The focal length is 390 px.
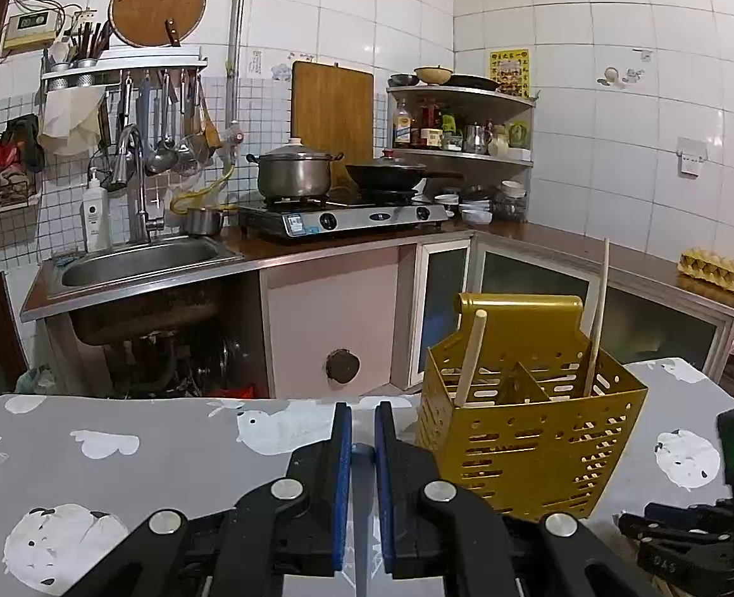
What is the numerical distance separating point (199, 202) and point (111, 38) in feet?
2.414

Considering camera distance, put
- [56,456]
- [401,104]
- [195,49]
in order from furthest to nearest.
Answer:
1. [401,104]
2. [195,49]
3. [56,456]

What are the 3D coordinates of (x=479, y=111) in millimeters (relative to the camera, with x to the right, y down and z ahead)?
(587, -982, 1819)

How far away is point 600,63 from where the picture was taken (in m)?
1.372

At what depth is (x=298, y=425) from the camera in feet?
1.181

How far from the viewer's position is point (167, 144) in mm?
1152

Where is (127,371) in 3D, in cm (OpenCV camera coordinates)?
(-89.3, 26.1, 124.5)

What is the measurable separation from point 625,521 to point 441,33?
2406 mm

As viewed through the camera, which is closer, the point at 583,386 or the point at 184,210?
the point at 583,386

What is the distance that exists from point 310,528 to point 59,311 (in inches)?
34.36

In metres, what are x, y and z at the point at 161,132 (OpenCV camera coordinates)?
(-0.706, -0.585, 1.136)

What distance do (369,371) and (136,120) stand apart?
1.257m

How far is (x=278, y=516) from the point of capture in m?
0.066

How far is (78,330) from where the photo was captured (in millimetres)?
794

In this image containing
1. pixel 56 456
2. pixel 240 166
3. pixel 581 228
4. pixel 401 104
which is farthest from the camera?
pixel 401 104

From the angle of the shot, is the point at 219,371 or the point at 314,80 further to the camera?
the point at 314,80

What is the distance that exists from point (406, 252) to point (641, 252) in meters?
1.102

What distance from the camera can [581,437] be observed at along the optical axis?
0.222 m

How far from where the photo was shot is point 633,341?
1131 millimetres

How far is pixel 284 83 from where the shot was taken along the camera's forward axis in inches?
55.88

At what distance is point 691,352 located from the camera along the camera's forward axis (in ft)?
3.108

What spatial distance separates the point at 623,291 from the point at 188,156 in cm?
154.2

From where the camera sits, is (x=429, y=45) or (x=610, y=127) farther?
(x=429, y=45)
